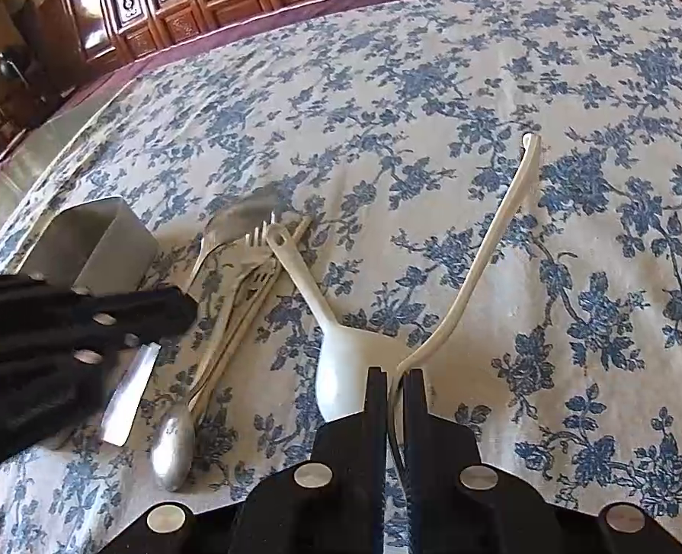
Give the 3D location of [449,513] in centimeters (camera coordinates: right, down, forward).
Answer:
(1.8, 4.1, 7.2)

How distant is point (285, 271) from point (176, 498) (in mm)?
161

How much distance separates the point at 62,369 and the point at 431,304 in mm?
189

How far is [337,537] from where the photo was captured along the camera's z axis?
0.229 ft

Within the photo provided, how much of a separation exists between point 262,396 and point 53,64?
2.20 m

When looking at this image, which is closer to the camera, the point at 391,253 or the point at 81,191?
the point at 391,253

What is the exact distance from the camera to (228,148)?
45.9cm

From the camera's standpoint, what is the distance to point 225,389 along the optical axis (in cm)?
26.6

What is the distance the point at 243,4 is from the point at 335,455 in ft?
5.12

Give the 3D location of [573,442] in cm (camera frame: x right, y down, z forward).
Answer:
(10.0, 7.4, 17.9)

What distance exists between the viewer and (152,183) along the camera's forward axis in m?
0.48

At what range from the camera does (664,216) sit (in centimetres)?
23.2

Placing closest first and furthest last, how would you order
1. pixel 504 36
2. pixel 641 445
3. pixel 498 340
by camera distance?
pixel 641 445 → pixel 498 340 → pixel 504 36

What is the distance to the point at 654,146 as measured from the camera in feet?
0.88

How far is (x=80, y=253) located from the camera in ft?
1.38

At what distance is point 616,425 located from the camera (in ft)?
0.57

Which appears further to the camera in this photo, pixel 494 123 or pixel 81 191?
pixel 81 191

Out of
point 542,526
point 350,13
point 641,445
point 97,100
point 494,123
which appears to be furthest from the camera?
point 97,100

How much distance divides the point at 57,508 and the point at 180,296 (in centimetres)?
20.0

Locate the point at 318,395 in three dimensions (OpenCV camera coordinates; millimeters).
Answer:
(-11, 58, 226)

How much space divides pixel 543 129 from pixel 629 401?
22.1 centimetres

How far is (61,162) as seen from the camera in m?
0.68
